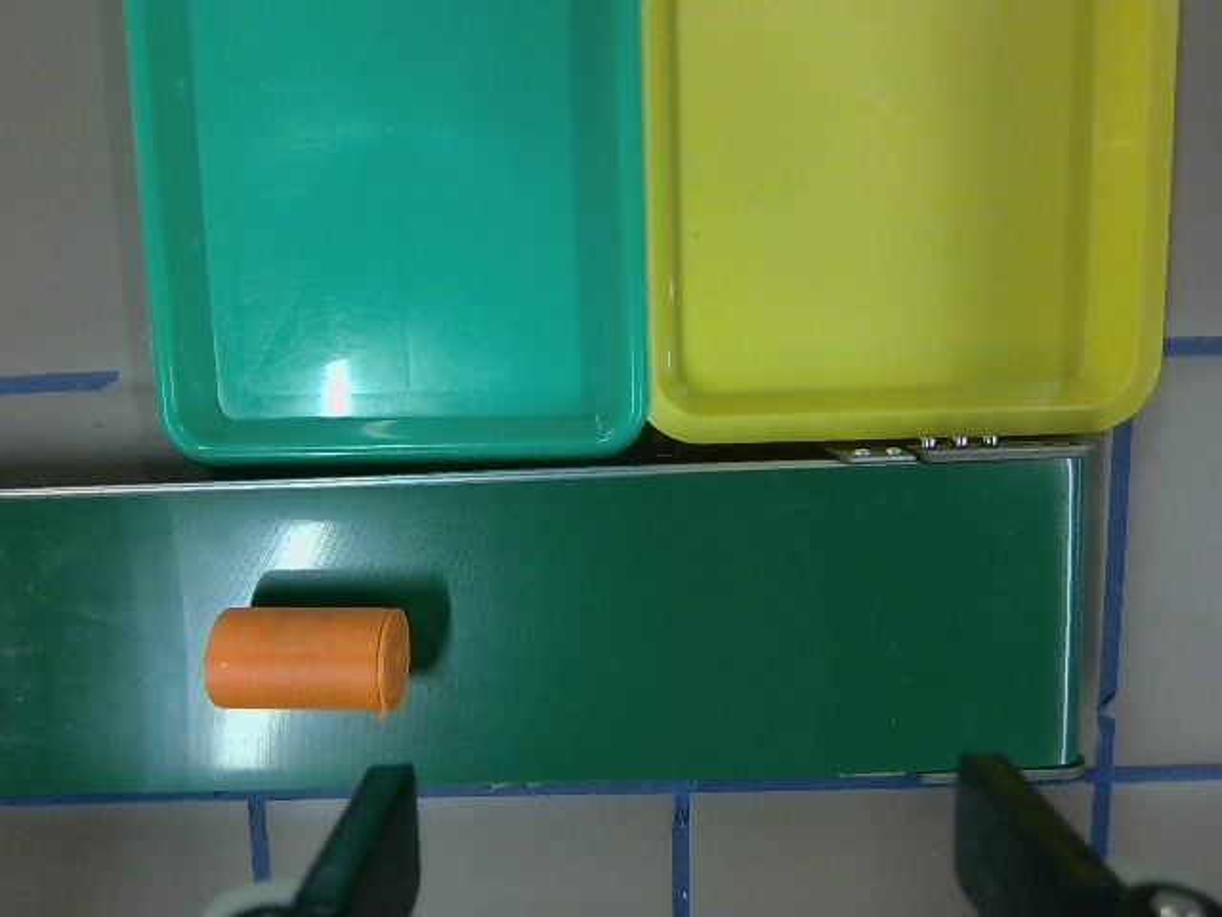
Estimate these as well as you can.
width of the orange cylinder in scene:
0.045 m
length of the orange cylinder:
0.090 m
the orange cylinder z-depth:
0.402 m
